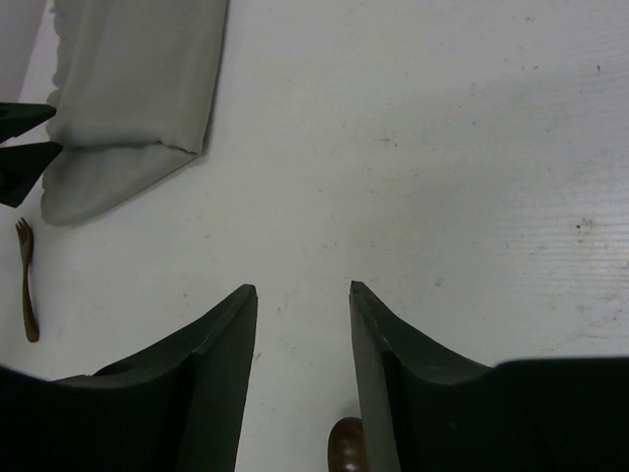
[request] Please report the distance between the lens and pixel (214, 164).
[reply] It's 12.7 inches away.
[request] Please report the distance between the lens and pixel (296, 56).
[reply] It's 11.7 inches away.
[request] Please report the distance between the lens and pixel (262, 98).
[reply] It's 12.0 inches away.
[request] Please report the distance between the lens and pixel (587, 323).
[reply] It's 6.6 inches away.
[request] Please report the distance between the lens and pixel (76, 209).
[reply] It's 16.0 inches away.
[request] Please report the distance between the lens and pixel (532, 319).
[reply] It's 7.1 inches away.
